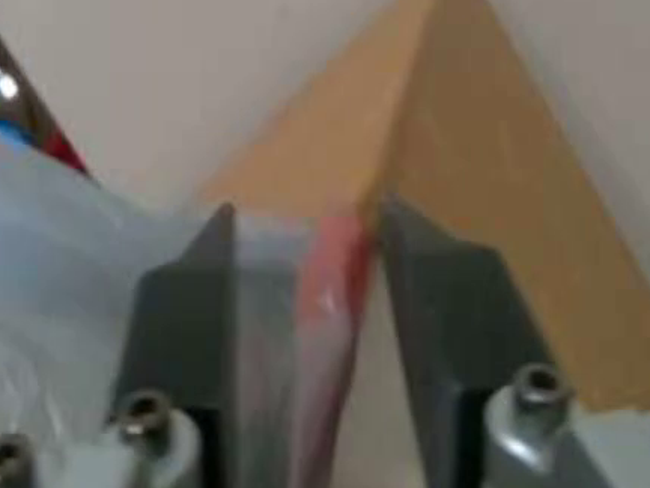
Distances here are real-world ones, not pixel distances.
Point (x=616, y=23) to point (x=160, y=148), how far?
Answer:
0.447 m
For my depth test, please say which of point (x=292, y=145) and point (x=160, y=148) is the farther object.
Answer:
point (x=160, y=148)
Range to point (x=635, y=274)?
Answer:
0.645 m
